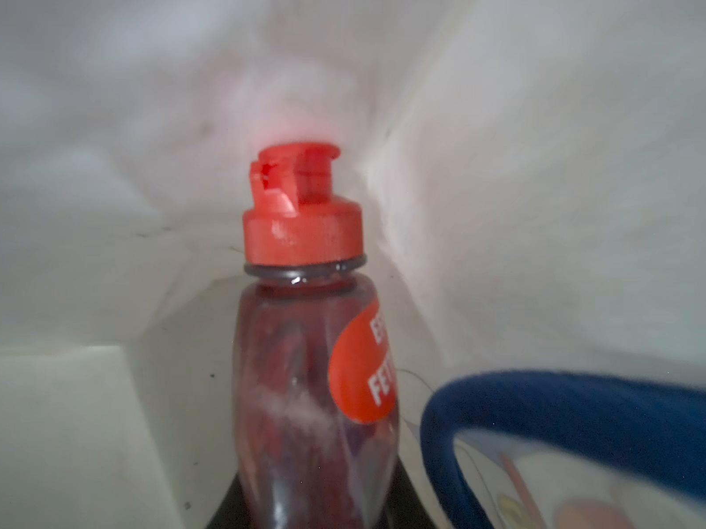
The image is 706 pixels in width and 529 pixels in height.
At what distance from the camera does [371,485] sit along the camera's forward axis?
0.192ft

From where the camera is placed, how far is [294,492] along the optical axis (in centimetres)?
5.5

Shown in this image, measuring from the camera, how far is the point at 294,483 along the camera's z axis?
0.180 feet

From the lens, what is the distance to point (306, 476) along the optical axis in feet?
0.180

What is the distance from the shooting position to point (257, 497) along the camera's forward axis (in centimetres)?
5.7

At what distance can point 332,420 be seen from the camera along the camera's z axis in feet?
0.184

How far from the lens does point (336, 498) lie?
0.055m

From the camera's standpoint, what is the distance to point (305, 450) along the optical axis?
0.181 ft

